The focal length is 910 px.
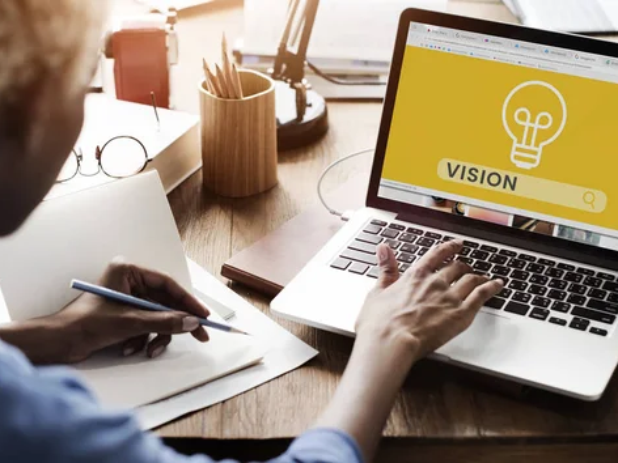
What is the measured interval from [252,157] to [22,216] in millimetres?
601

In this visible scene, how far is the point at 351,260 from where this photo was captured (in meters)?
1.12

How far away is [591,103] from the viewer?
1.09 metres

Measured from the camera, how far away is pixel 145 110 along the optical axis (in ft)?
4.63

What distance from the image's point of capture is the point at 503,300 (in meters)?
1.04

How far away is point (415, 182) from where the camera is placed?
3.88 feet

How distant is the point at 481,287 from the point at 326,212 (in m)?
0.32

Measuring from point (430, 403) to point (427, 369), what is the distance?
0.17ft

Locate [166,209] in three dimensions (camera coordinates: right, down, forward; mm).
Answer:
(-168, -26, 1084)

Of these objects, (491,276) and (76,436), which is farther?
(491,276)

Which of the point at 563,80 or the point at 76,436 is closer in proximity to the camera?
the point at 76,436

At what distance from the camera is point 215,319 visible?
1.05 meters

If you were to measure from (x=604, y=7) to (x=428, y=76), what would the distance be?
94 cm

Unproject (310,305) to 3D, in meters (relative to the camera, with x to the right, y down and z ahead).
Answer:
(0.00, 0.08, 1.05)

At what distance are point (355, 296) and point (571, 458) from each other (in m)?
0.30

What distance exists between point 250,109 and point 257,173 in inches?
4.0

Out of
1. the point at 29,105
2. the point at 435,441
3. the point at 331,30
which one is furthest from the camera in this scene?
the point at 331,30

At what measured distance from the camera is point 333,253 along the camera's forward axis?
3.72 ft

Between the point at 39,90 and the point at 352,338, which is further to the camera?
the point at 352,338

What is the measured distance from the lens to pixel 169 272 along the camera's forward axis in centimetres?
107

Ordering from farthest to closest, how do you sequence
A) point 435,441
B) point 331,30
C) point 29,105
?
point 331,30 → point 435,441 → point 29,105

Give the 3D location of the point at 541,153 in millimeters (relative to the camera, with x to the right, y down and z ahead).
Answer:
(284, -95, 1115)

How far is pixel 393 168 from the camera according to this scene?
3.91 ft
